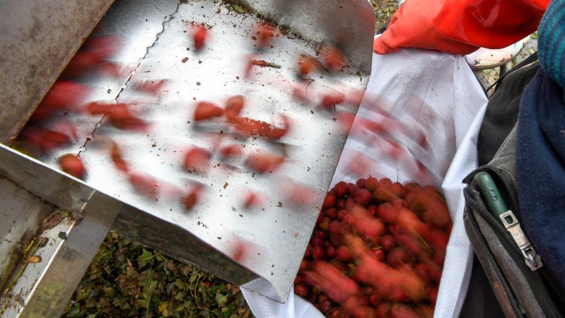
Operator: Depth reading at the black backpack seen at column 506, row 247 (cm)?
Robot: 46.1 centimetres
Operator: So how far away from us is the backpack zipper seen at column 513, row 242 in this picture (cm)?
Robot: 45.1 centimetres
Operator: Work out how far the surface at column 339, row 6 is from the camera's viewpoint. I need it in cm.
Robot: 65.7 centimetres
Operator: Work out how far the black backpack seen at column 506, row 247 is from the zipper pull seen at column 521, row 240. I need it in cm.
Robot: 2.5 centimetres
Operator: The backpack zipper seen at column 513, row 242 is how far from the surface at column 81, row 219 (cm)?
Robot: 42.9 centimetres
Operator: What's the length of the vector from the surface at column 22, row 11 to the surface at column 259, row 208 (cm)?
Robot: 34.9 centimetres
Operator: Give me the range from the camera to the zipper pull seen at column 521, row 240. I need it in cm.
Robot: 43.9 centimetres
